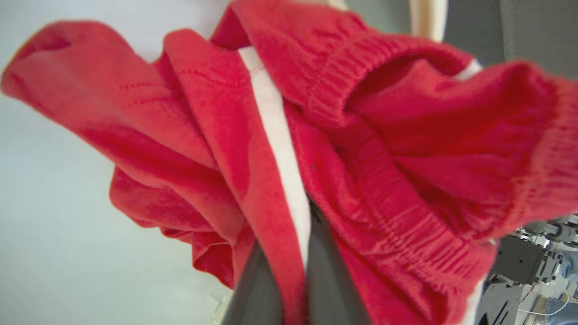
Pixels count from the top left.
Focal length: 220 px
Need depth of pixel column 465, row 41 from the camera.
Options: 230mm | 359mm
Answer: 230mm
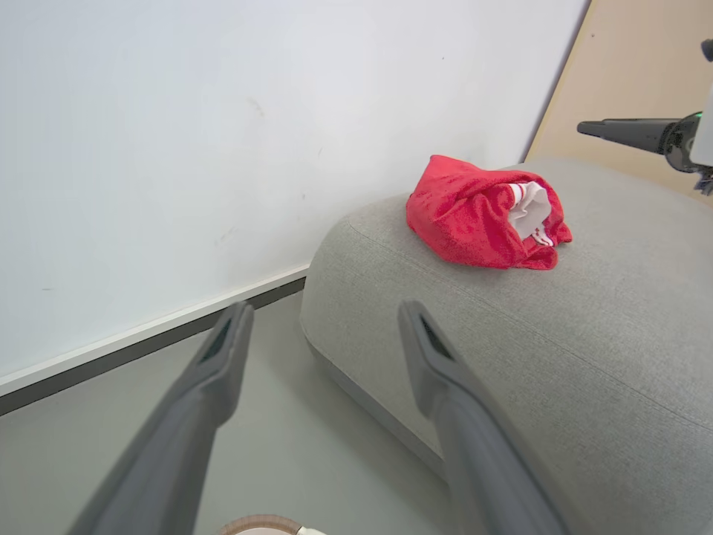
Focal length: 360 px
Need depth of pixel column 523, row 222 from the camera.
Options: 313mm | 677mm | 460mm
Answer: 460mm
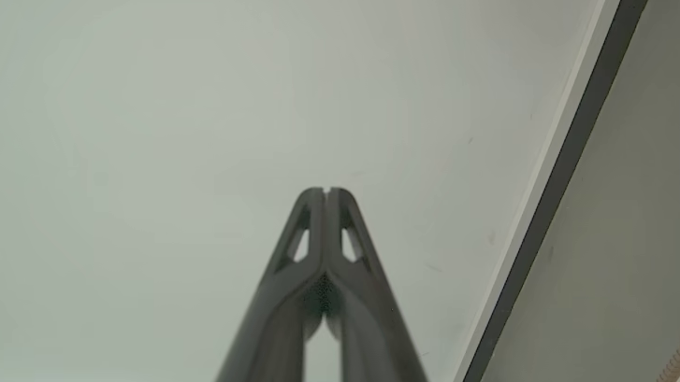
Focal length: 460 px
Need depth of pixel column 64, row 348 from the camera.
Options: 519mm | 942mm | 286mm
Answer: 942mm
